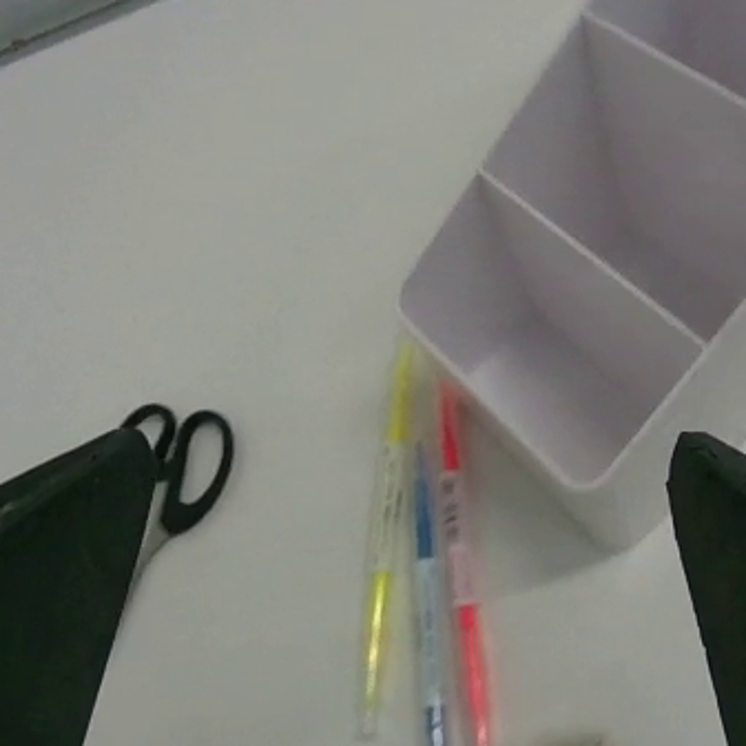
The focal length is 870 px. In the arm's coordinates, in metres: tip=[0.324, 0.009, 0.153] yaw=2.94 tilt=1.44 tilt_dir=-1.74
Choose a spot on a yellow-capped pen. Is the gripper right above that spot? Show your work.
Yellow-capped pen: pixel (392, 474)
Where the gripper would land: (560, 649)
Error right in the image ≈ -0.055 m
Error up in the image ≈ 0.066 m
Image right, in the arm's axes = (cos(yaw), sin(yaw)) = (cos(2.94), sin(2.94)) = (-0.980, 0.200)
Image up, in the arm's axes = (-sin(yaw), cos(yaw)) = (-0.200, -0.980)
Move = error right * image right + error up * image up = -0.055 * (-0.980, 0.200) + 0.066 * (-0.200, -0.980) = (0.041, -0.076) m
New position = tip + move = (0.324, 0.009) + (0.041, -0.076) = (0.365, -0.067) m
Length of the move = sqrt(0.041^2 + (-0.076)^2) = 0.086 m
Lined up (within 0.02 m)? 0.086 >= 0.02, so no
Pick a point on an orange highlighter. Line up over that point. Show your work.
Orange highlighter: pixel (450, 443)
Where the gripper would land: (560, 649)
Error right in the image ≈ -0.033 m
Error up in the image ≈ 0.075 m
Image right, in the arm's axes = (cos(yaw), sin(yaw)) = (cos(2.94), sin(2.94)) = (-0.980, 0.200)
Image up, in the arm's axes = (-sin(yaw), cos(yaw)) = (-0.200, -0.980)
Move = error right * image right + error up * image up = -0.033 * (-0.980, 0.200) + 0.075 * (-0.200, -0.980) = (0.017, -0.080) m
New position = tip + move = (0.324, 0.009) + (0.017, -0.080) = (0.341, -0.071) m
Length of the move = sqrt(0.017^2 + (-0.080)^2) = 0.082 m
Lined up to begin with (within 0.02 m)? 0.082 >= 0.02, so no
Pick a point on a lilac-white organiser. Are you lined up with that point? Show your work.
Lilac-white organiser: pixel (687, 220)
Where the gripper would land: (560, 649)
Error right in the image ≈ 0.061 m
Error up in the image ≈ 0.125 m
Image right, in the arm's axes = (cos(yaw), sin(yaw)) = (cos(2.94), sin(2.94)) = (-0.980, 0.200)
Image up, in the arm's axes = (-sin(yaw), cos(yaw)) = (-0.200, -0.980)
Move = error right * image right + error up * image up = 0.061 * (-0.980, 0.200) + 0.125 * (-0.200, -0.980) = (-0.085, -0.110) m
New position = tip + move = (0.324, 0.009) + (-0.085, -0.110) = (0.239, -0.101) m
Length of the move = sqrt((-0.085)^2 + (-0.110)^2) = 0.139 m
Lined up (within 0.02 m)? 0.139 >= 0.02, so no
